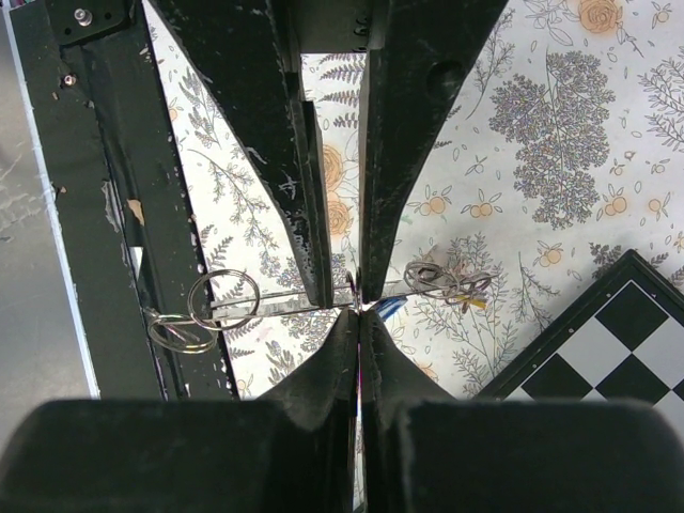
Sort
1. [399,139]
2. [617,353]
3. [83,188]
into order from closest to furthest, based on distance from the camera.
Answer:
[399,139] → [617,353] → [83,188]

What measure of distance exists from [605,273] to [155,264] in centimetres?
35.4

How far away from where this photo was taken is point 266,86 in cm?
9.1

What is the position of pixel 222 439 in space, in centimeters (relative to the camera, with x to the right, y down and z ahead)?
(-0.8, 1.3, 3.2)

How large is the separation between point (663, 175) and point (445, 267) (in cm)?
17.1

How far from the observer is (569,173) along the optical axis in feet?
1.104

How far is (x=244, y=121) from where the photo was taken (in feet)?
0.319

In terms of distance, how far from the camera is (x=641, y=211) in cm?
32.6

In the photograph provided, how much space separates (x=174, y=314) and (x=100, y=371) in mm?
85

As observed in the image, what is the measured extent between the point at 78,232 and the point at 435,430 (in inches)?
17.67

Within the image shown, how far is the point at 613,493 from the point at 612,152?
1.196 feet

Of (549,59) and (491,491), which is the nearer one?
(491,491)

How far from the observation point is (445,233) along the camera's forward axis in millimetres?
354

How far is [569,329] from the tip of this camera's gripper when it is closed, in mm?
230

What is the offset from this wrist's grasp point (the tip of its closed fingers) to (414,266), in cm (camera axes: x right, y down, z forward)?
(5.0, -1.2, 20.8)

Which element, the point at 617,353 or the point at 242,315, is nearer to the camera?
the point at 617,353

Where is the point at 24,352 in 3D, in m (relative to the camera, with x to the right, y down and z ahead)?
(-0.285, 0.086, 0.423)

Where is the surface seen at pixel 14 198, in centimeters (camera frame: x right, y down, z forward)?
(-29.4, -5.2, 42.6)

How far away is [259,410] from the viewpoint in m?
0.033

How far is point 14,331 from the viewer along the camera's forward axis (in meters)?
0.425

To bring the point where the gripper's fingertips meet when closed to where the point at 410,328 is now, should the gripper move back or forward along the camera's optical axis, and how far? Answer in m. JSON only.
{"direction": "forward", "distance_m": 0.209}

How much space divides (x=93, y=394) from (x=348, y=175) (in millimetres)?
292

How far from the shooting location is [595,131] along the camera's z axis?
13.11 inches

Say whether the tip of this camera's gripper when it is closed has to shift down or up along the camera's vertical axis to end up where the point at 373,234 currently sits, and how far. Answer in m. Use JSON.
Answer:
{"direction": "up", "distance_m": 0.026}

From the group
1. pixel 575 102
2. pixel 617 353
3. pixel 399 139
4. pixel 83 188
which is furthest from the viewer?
pixel 83 188

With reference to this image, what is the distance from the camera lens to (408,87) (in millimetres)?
91

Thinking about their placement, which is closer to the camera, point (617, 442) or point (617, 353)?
point (617, 442)
